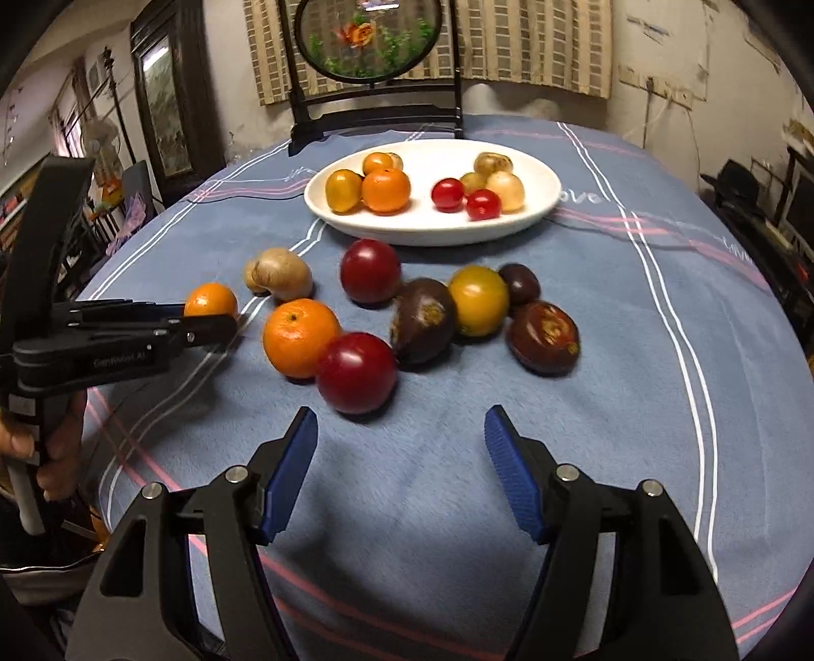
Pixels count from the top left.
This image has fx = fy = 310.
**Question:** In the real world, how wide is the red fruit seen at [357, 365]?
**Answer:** To grasp the red fruit seen at [357, 365], the gripper must open about 3.5 centimetres.

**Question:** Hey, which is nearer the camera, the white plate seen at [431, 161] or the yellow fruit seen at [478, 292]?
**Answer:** Checking the white plate seen at [431, 161] against the yellow fruit seen at [478, 292], the one with less depth is the yellow fruit.

